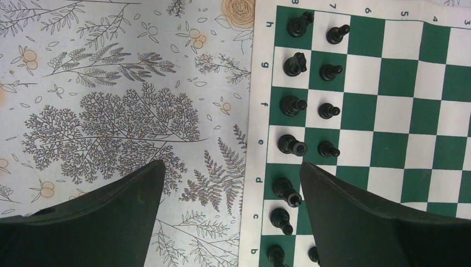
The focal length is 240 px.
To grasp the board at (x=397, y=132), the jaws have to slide right.
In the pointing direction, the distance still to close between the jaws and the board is 8.0cm.
